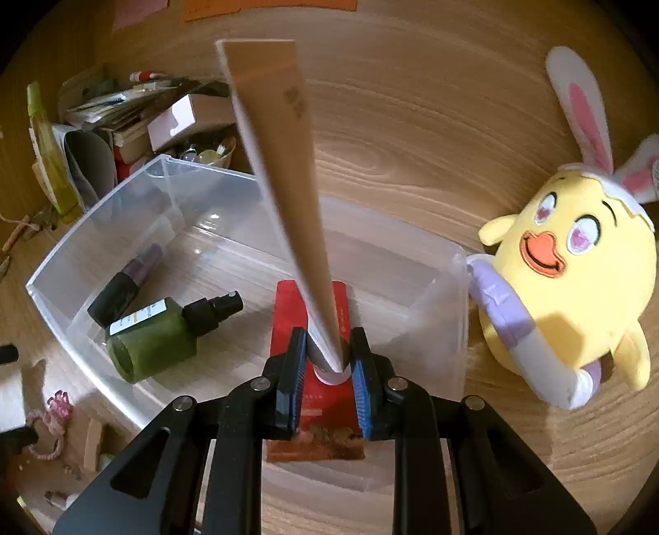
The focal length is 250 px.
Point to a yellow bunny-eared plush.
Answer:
(576, 279)

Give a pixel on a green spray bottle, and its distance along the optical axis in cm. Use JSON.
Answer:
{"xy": [156, 333], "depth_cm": 12.2}

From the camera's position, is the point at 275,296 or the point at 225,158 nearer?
the point at 275,296

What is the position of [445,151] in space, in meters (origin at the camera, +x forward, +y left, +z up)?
(0.199, -0.113, 0.114)

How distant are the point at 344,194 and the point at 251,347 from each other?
19.0 centimetres

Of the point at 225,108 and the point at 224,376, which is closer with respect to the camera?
the point at 224,376

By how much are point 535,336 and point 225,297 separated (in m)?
0.194

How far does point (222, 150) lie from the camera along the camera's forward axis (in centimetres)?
21.9

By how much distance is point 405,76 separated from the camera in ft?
0.531

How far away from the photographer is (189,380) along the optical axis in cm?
14.4

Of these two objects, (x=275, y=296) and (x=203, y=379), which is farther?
(x=275, y=296)

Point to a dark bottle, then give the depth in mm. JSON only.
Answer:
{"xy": [123, 283], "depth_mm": 149}

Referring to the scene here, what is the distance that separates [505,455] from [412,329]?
0.479 feet

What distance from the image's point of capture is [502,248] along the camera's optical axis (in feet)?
0.574

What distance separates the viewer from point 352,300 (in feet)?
0.661

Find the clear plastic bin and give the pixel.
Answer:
[454, 329]

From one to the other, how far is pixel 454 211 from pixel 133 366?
0.307 m

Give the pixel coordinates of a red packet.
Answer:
(288, 326)

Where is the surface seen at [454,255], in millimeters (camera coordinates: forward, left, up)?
(151, -85, 12)

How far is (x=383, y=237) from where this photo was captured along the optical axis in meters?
0.163

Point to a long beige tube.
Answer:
[284, 176]

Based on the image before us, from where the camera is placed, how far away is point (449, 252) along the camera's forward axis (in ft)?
0.501

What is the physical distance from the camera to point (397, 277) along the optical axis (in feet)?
0.604
